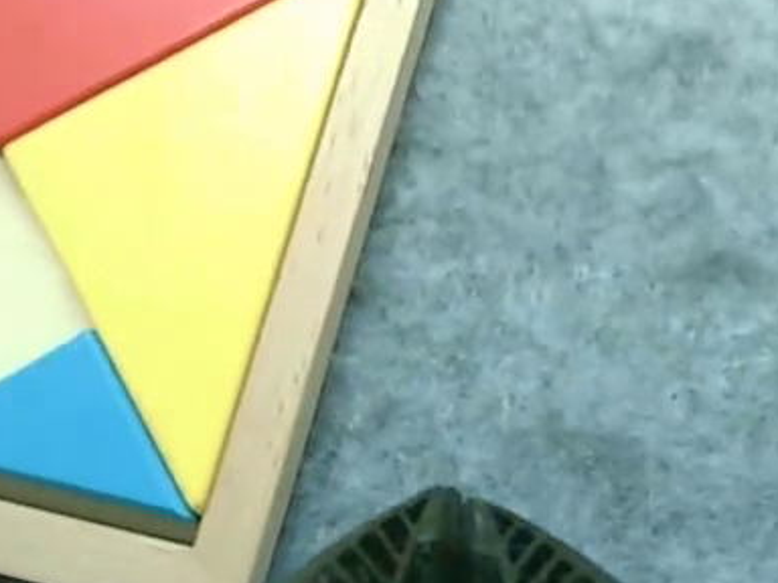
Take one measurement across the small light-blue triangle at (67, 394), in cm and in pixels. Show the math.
True size ≈ 2.2 cm
Edges: (46, 482), (83, 333)
Size in pixels = sqrt((83 - 46)^2 + (482 - 333)^2) = 154 px
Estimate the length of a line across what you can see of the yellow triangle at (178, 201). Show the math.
True size ≈ 4.5 cm
Edges: (7, 148), (285, 234)
Size in pixels = sqrt((285 - 7)^2 + (234 - 148)^2) = 291 px
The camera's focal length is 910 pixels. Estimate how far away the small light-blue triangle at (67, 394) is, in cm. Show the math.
Distance = focal length * true size / size in pixels = 910 * 2.2 / 154 = 13.0 cm
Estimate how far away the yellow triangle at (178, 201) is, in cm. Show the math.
Distance = focal length * true size / size in pixels = 910 * 4.5 / 291 = 14.1 cm
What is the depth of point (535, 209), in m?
0.148
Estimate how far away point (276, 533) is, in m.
0.134
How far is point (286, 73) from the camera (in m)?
0.145
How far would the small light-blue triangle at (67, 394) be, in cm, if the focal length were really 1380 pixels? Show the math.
Distance = focal length * true size / size in pixels = 1380 * 2.2 / 154 = 19.7 cm
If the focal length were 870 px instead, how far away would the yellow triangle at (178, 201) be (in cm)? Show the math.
Distance = focal length * true size / size in pixels = 870 * 4.5 / 291 = 13.5 cm
